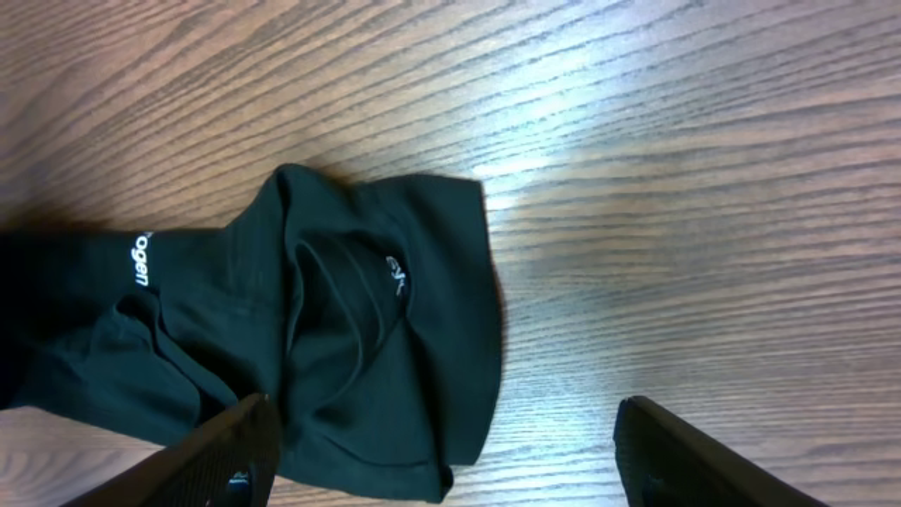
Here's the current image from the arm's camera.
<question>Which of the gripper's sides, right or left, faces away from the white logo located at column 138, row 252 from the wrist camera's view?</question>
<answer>Right.</answer>
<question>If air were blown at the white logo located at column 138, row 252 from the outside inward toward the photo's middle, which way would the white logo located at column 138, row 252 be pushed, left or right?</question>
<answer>Right.</answer>
